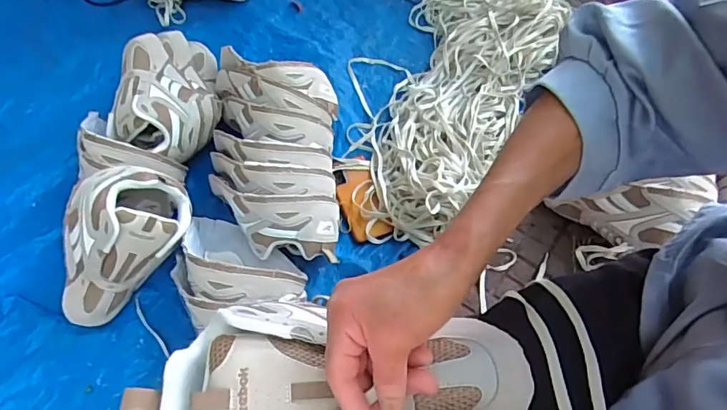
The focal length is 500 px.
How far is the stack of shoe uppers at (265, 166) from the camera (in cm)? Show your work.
Endpoints: (272, 61), (264, 259)
Real span ≈ 31.7 cm
Span in pixels = √((272 - 264)² + (259 - 61)²) = 198 px
Distance = focal length · real span / span in pixels = 500 · 31.7 / 198 = 80.1 cm
